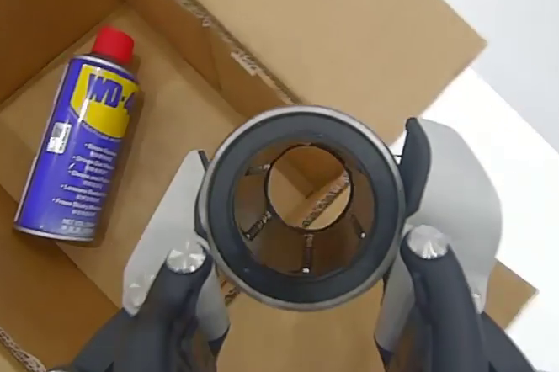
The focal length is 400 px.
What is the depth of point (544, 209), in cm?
45.0
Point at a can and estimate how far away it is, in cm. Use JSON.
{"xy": [72, 171], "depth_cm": 33.8}
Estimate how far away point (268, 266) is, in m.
0.100
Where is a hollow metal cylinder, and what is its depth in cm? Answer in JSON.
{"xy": [285, 257], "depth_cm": 11.0}
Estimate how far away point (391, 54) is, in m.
0.269
